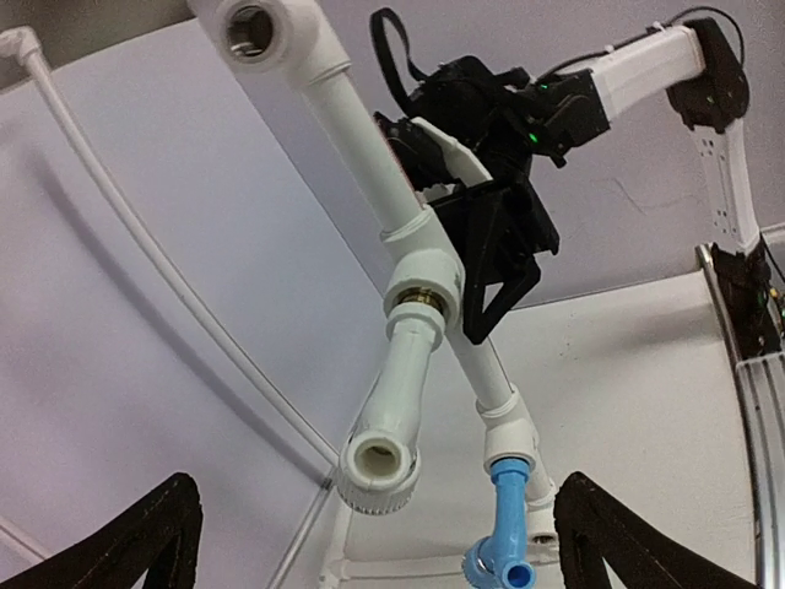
Using the usual image convention with the origin at the top-left corner, which has a greater row index: the blue faucet at (505, 529) or the white faucet at (393, 411)?
=> The blue faucet.
To open up the sideways distance to the blue faucet at (505, 529), should the arm shift right or left as seen by the wrist camera?
=> Left.
In 'the white faucet at (393, 411) is ___ the camera than the blue faucet at (505, 529)', which phrase, farther from or closer to, would make the sentence wrong?
=> Farther from.
